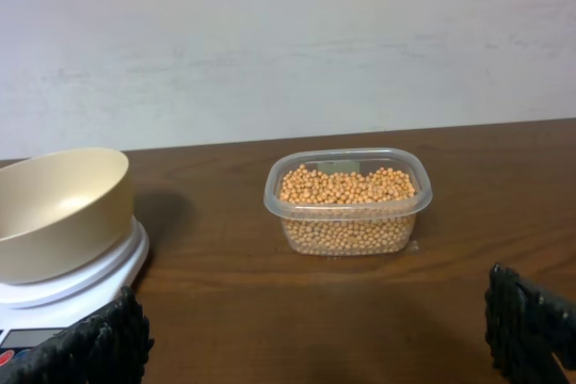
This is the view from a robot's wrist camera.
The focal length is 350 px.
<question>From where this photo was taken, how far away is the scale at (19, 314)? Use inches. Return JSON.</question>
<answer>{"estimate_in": 11.6}</answer>
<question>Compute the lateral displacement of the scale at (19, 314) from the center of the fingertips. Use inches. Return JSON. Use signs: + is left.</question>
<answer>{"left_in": 9.7}</answer>
